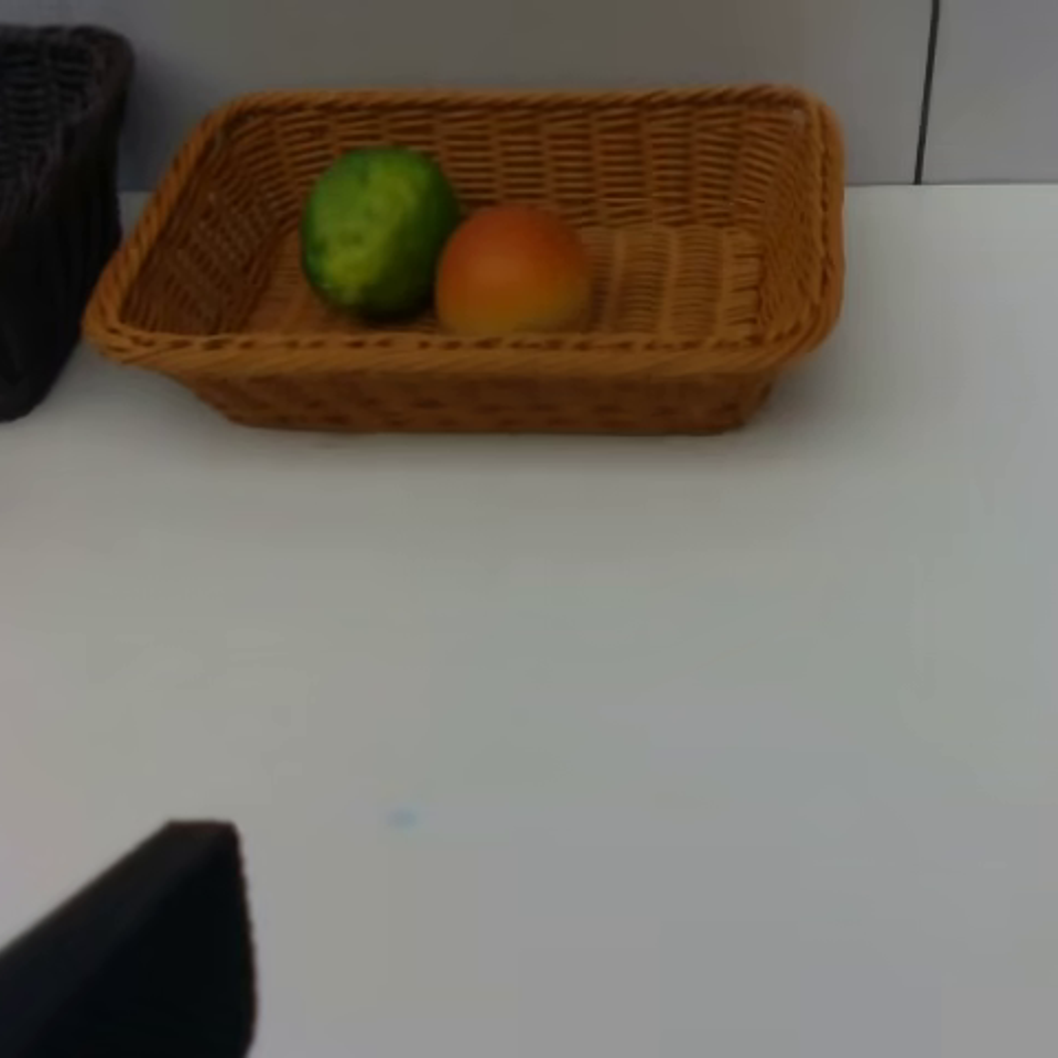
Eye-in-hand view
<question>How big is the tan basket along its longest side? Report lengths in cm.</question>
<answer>28.5 cm</answer>
